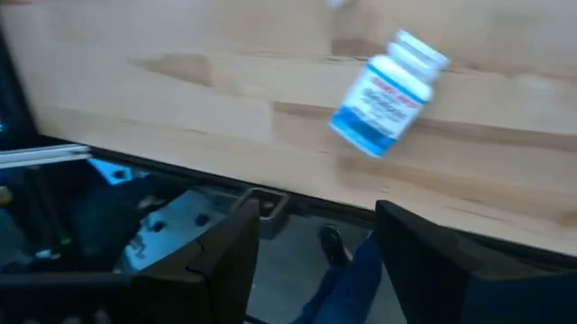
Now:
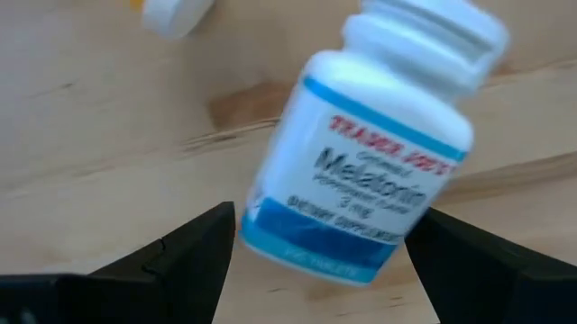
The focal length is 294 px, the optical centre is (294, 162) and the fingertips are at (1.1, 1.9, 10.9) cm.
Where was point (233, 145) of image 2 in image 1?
[336, 64]
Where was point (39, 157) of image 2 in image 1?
[257, 43]
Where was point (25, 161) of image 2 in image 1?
[251, 43]
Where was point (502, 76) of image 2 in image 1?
[470, 71]
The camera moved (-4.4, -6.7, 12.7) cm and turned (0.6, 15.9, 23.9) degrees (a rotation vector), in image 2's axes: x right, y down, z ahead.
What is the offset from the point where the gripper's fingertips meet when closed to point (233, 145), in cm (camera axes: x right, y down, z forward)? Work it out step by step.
Match in image 1: (336, 64)
Lens distortion: small
Without the rotation = (336, 64) rotated by (-0.6, -15.9, -23.9) degrees = (213, 74)
Parallax in y = 74 - 145 = -71 px
Pixels from centre = 74 - 162 = -88 px
Depth = (focal length × move down - pixels from centre × move ahead) / parallax = (294 × (-6.7) - (-88) × 12.7) / (-71) = (-1969.8 - (-1117.6)) / (-71) = -852.2 / (-71) = 12.0 cm
Right of the camera = (x - centre x) × depth / focal length = (233 - 294) × 12.0 / 294 = -2.5 cm
Down from the camera = (y - centre y) × depth / focal length = (145 - 162) × 12.0 / 294 = -0.7 cm
Offset = (right, down, depth) - fingertips = (-2.5, -0.7, 12.0) - (1.1, 1.9, 10.9) = (-3.6, -2.6, 1.1) cm
If I closed now, would that point be between the fingertips? no
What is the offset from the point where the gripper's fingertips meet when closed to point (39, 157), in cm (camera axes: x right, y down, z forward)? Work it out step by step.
Match in image 1: (257, 43)
Lens distortion: small
Without the rotation = (257, 43) rotated by (-0.6, -15.9, -23.9) degrees = (121, 80)
Parallax in x = 121 - 39 = 82 px
Pixels from centre = 121 - 294 = -173 px
Depth = (focal length × move right - pixels from centre × move ahead) / parallax = (294 × (-4.4) - (-173) × 12.7) / 82 = (-1293.6 - (-2197.1)) / 82 = 903.5 / 82 = 11.0 cm
Right of the camera ≈ -9.7 cm
Down from the camera ≈ -0.2 cm
Offset = (right, down, depth) - fingertips = (-9.7, -0.2, 11.0) - (1.1, 1.9, 10.9) = (-10.8, -2.1, 0.1) cm
If I closed now, would that point be between the fingertips? no
